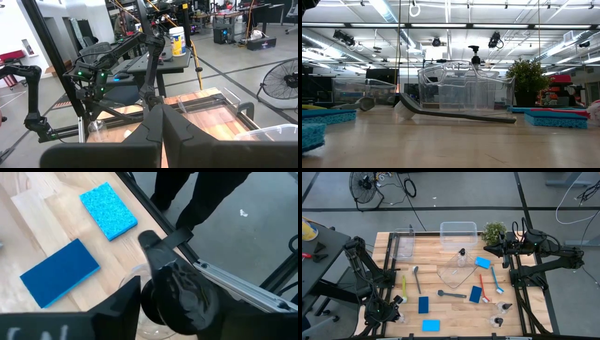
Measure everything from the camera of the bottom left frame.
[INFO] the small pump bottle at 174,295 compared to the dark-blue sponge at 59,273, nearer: small pump bottle
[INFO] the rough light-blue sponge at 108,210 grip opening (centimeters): 6
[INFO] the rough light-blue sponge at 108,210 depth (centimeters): 28
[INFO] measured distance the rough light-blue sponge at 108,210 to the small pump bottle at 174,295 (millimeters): 254
